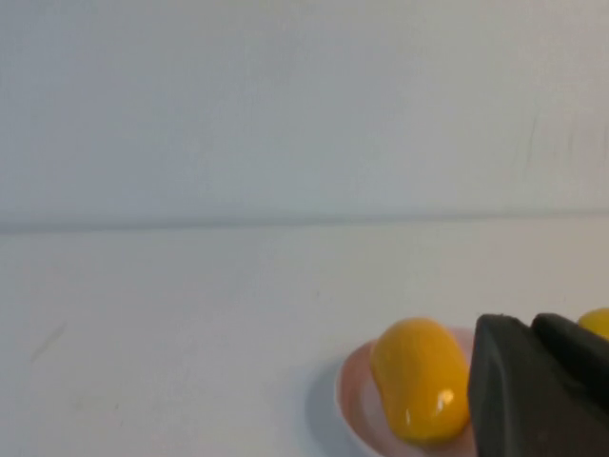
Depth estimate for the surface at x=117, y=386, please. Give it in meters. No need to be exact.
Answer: 0.43
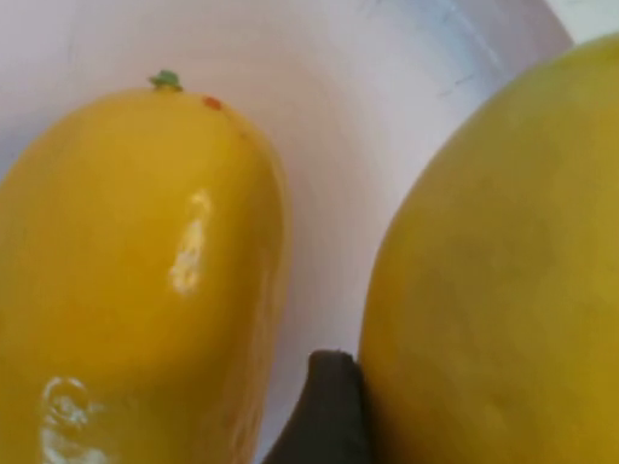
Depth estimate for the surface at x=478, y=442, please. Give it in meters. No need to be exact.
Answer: 0.08
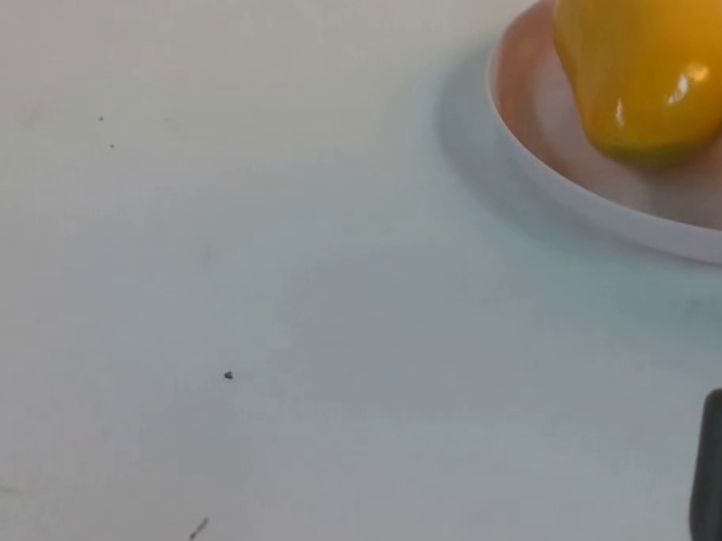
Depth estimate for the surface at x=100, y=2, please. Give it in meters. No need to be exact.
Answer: 0.46
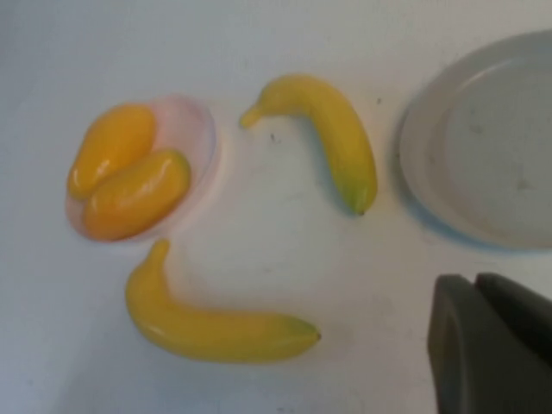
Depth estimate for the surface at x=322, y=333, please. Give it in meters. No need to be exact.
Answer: 0.39
